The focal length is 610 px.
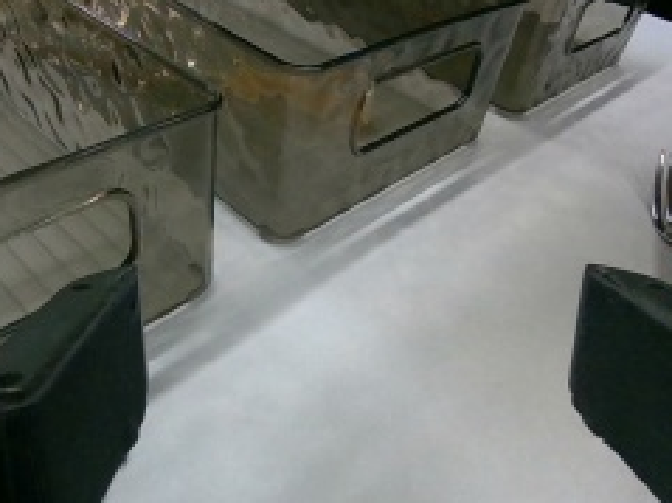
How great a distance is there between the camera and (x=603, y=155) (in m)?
0.340

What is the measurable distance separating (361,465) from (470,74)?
18.7 cm

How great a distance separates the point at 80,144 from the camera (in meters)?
0.252

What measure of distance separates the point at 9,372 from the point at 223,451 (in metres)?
0.119

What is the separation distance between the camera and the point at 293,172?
22.4cm

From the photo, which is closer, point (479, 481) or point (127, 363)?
point (127, 363)

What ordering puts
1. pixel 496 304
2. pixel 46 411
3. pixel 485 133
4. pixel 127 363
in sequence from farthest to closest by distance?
pixel 485 133
pixel 496 304
pixel 127 363
pixel 46 411

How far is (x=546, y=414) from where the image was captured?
0.668ft

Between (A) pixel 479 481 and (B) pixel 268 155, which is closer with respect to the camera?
(A) pixel 479 481

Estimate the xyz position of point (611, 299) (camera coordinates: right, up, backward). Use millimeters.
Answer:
(34, -6, -77)

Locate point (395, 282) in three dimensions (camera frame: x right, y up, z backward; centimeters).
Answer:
(2.3, -1.2, -24.1)

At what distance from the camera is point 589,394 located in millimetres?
84

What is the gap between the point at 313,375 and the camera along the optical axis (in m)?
0.201

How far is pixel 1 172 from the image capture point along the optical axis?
252 millimetres

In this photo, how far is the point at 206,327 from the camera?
0.688 ft

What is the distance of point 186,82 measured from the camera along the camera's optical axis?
181mm

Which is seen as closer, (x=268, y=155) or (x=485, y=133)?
(x=268, y=155)

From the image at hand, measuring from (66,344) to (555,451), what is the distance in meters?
0.166

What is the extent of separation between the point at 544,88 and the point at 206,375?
0.869 feet

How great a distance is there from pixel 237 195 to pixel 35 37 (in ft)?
0.339

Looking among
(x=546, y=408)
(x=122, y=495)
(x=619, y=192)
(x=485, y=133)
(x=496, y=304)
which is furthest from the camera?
(x=485, y=133)

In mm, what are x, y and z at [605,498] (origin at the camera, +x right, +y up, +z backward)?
(80, -74, -183)

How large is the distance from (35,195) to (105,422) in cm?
7.9
